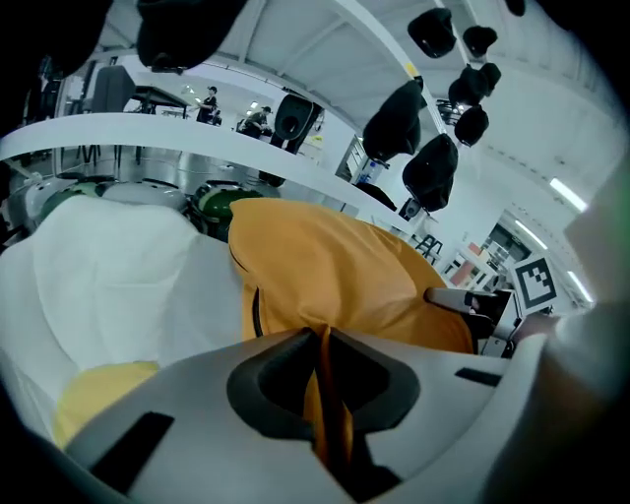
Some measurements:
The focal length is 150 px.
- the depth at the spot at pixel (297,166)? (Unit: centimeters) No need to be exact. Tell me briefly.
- 26 centimeters from the camera.
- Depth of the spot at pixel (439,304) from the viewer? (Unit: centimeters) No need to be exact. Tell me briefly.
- 17 centimeters.
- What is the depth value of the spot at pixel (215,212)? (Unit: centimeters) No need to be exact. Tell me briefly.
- 46 centimeters or so.
